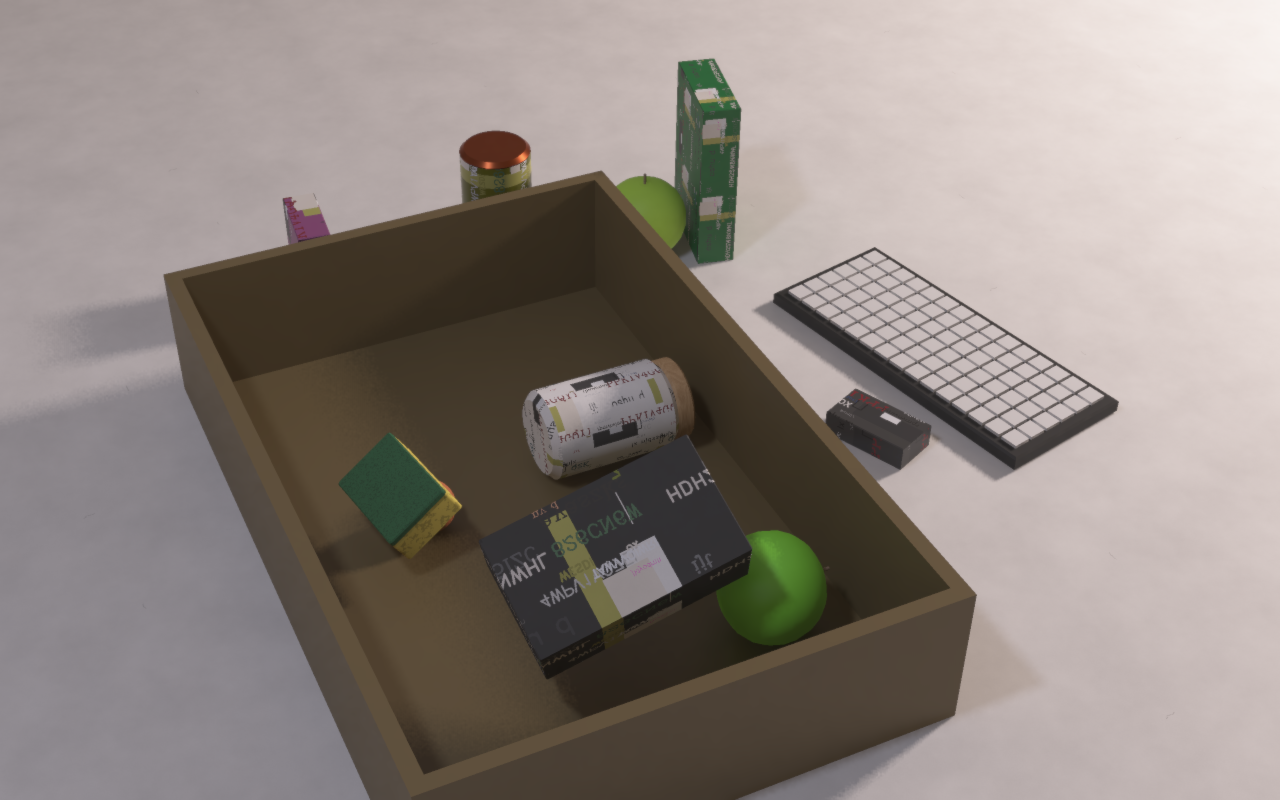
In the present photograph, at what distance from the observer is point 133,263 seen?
1692 mm

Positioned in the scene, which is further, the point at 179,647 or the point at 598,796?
the point at 179,647

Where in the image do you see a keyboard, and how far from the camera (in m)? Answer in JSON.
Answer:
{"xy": [947, 356], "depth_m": 1.563}

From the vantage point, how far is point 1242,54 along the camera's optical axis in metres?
2.057

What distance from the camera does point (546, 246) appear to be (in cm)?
161.2

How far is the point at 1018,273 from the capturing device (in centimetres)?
169.7

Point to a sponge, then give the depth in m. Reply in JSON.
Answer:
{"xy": [399, 495], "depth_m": 1.338}

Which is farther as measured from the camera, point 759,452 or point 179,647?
point 759,452

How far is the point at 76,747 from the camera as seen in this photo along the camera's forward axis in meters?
1.226

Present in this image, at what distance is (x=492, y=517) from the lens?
4.632 ft

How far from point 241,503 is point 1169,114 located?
1.121 m

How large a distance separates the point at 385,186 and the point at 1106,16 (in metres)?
0.915

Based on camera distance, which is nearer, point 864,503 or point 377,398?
point 864,503

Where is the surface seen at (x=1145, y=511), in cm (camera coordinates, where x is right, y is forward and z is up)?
(40.9, 143.1, -9.0)

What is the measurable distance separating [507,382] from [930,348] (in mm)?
376

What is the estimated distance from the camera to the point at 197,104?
193.5cm

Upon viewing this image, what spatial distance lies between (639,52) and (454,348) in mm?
600

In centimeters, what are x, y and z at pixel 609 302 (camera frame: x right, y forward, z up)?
(-2.8, 164.2, 9.0)

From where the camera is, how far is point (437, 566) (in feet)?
4.485
